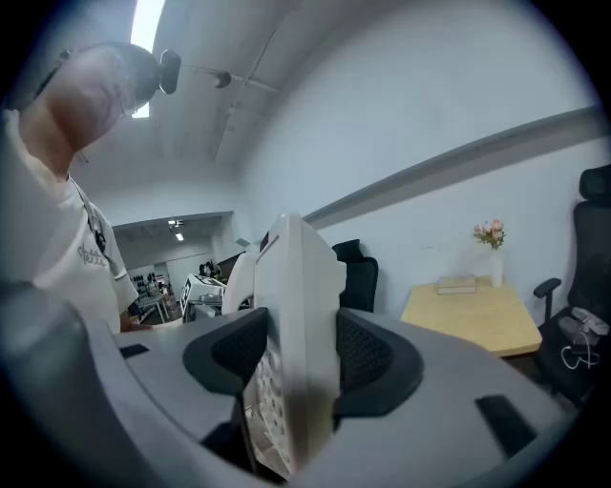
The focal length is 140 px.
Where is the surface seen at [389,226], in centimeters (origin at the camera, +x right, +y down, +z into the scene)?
(64.1, -10.9, 99.1)

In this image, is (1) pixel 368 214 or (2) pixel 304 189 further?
(2) pixel 304 189

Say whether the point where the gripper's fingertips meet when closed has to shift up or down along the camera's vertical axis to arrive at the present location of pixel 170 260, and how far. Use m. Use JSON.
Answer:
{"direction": "down", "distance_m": 0.789}

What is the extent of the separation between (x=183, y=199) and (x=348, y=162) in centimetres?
255.4

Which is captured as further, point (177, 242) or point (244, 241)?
point (177, 242)

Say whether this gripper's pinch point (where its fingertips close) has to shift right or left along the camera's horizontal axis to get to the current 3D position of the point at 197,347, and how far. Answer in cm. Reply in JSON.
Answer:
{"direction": "left", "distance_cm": 3.6}

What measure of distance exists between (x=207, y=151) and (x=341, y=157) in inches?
107.21

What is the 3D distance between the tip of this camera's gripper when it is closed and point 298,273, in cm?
4.1

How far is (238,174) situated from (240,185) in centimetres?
26.1

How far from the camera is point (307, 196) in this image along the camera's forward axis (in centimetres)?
133.9

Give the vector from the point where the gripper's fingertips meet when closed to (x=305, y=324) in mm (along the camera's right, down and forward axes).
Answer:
(7, -4, -29)

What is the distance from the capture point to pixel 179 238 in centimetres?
496.5

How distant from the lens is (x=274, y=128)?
1.552 meters

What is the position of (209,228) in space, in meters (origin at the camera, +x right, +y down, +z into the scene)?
(-4.194, -0.555, 5.691)

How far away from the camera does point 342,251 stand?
4.010 feet

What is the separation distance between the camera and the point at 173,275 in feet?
15.672

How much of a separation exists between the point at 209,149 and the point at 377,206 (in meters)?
3.046

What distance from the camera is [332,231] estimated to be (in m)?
1.405

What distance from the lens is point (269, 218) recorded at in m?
1.952

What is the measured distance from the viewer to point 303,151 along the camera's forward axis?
127.6cm

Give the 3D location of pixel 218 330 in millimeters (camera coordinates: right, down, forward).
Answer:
(-41, 43, 56)

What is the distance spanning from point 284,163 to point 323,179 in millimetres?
621

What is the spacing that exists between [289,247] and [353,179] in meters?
1.055

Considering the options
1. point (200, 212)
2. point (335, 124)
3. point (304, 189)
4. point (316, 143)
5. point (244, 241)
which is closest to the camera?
point (335, 124)

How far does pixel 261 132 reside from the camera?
5.908 ft

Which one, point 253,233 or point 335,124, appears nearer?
point 335,124

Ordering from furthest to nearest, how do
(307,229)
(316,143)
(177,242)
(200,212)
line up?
(177,242) → (200,212) → (316,143) → (307,229)
